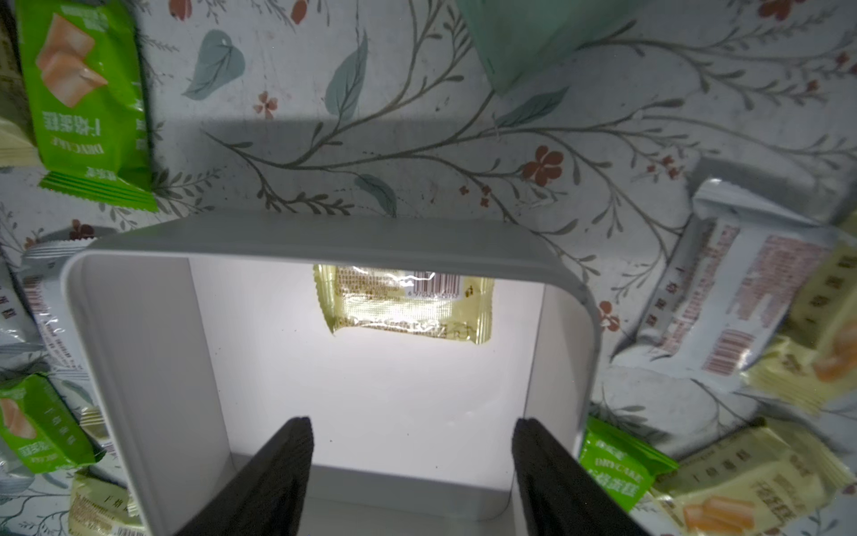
Q: In the image from the wrist camera, what shift lines the gripper up on the green packet at (76, 38)? Use a full sentence.
A: The in-plane displacement between the gripper axis and the green packet at (76, 38) amounts to 144 mm to the left and 110 mm up.
Q: in gripper-cam coordinates, is the yellow packet at (430, 304) an up move or a down move? Use a full sentence.
A: Going by the hand-eye camera, the hand must shift toward the yellow packet at (430, 304) up.
Q: how much left or right till im lined up with the yellow packet at (430, 304)
Use a full sentence.
A: The left/right displacement of the yellow packet at (430, 304) relative to the tool tip is 6 mm to the right.
